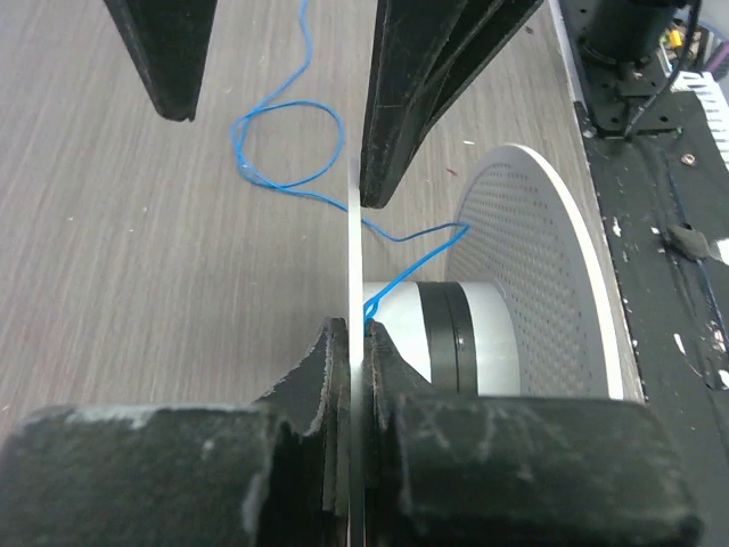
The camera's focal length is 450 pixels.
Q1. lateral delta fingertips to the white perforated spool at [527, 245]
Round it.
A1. right by 0.06 m

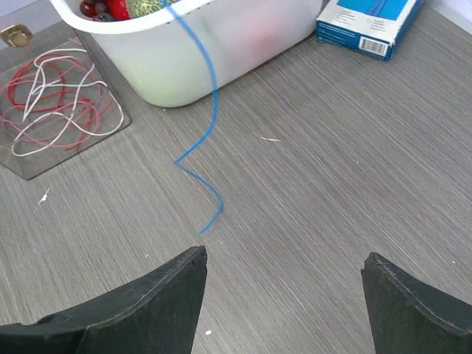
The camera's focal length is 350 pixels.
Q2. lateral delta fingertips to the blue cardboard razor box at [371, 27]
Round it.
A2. right by 0.11 m

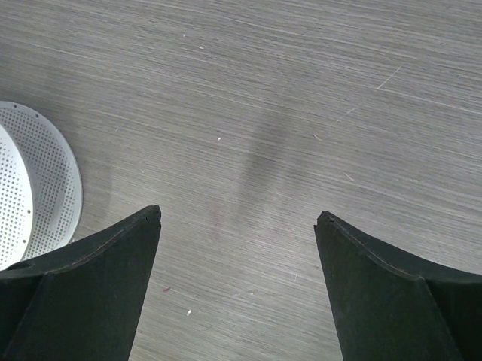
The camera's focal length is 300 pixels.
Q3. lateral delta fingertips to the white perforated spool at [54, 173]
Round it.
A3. left by 0.20 m

